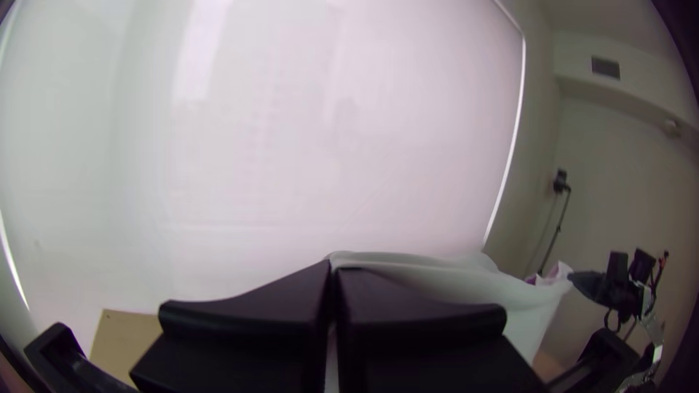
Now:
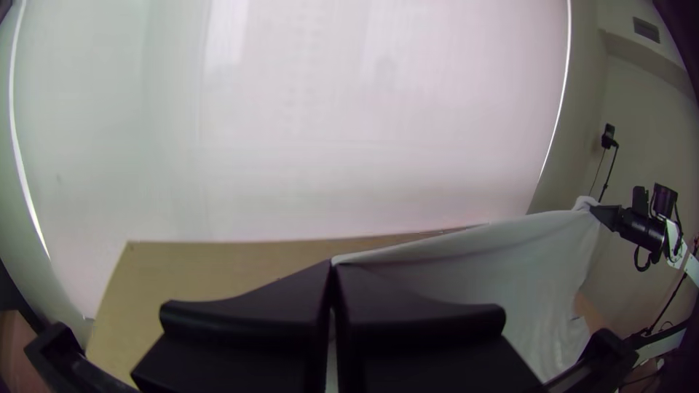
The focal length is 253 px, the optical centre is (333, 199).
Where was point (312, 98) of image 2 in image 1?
[252, 196]
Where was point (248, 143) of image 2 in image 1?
[198, 234]
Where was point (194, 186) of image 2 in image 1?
[154, 268]
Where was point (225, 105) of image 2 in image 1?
[176, 201]
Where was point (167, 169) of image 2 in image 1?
[130, 252]
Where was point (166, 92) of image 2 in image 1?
[125, 186]
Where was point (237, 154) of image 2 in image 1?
[189, 244]
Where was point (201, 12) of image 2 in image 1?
[152, 110]
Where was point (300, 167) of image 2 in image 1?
[244, 254]
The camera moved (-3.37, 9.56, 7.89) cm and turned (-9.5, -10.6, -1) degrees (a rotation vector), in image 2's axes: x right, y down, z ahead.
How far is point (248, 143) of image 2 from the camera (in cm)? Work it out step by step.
Same point in image 1: (198, 234)
Lens distortion: too large to triangulate
Depth: about 45.8 cm
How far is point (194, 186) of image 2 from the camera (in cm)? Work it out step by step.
Same point in image 1: (154, 268)
Lens distortion: too large to triangulate
Depth: about 46.2 cm
